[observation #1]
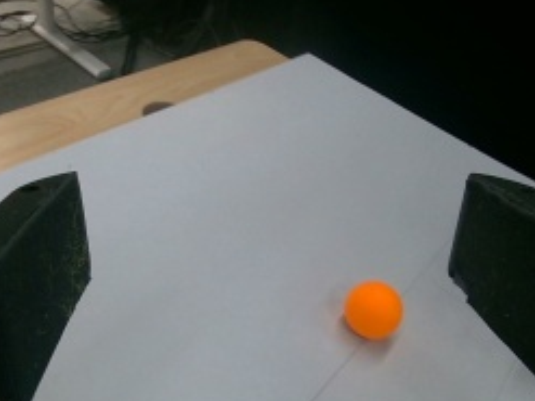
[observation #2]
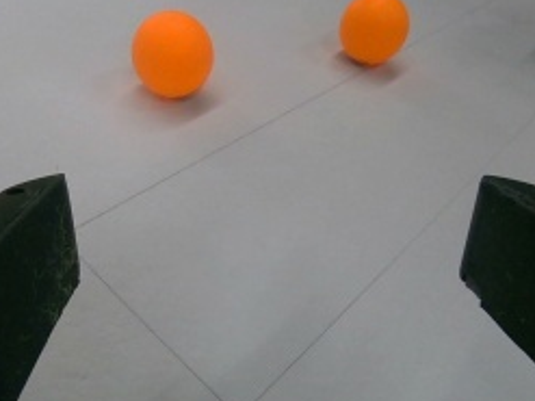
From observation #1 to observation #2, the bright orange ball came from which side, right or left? right
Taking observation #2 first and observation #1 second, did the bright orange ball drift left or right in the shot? right
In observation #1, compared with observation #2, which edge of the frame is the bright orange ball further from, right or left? left
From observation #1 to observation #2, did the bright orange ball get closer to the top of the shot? yes
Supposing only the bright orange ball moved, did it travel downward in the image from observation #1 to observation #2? no
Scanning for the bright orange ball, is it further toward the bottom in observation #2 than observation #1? no
